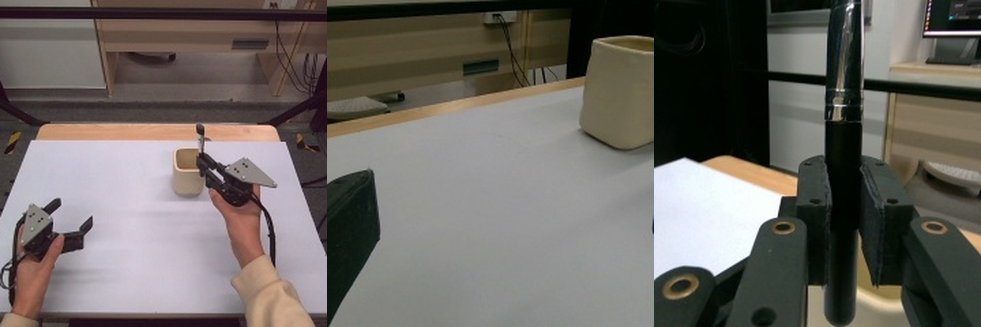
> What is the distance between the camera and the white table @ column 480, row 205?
0.257 m.
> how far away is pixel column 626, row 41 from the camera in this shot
0.346 m.
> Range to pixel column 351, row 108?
1.755 m.
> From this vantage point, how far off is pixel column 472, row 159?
0.319 m.
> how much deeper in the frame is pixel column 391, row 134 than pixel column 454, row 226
0.137 m.
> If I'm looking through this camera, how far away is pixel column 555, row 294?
0.184 m.
